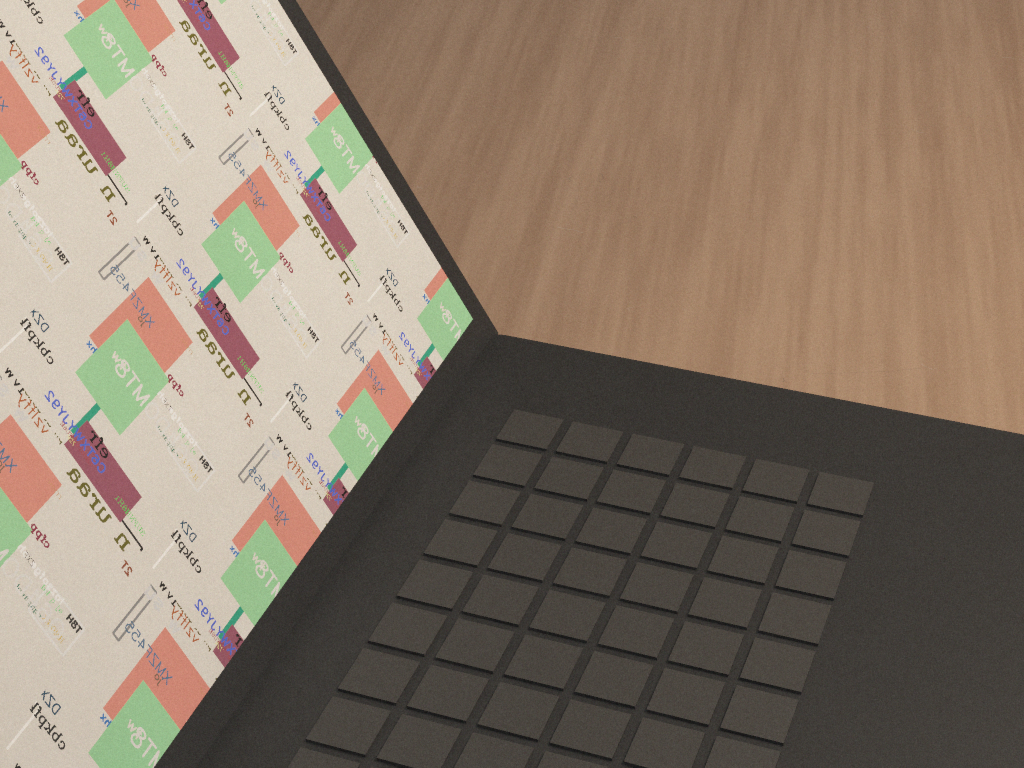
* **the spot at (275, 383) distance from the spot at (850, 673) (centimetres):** 17.3
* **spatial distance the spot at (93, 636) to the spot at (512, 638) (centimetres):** 11.2
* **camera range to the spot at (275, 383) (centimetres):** 52.6
